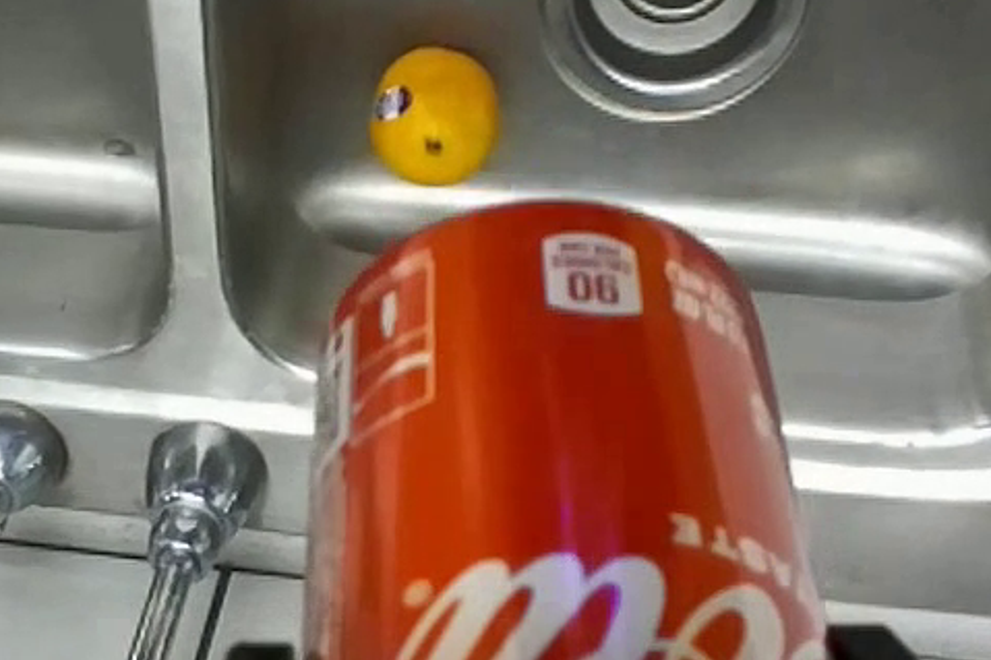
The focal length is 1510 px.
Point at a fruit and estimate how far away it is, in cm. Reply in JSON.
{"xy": [433, 106], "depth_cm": 66.3}
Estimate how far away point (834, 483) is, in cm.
67.1
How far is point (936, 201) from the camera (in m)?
0.69
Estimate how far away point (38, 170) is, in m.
0.76
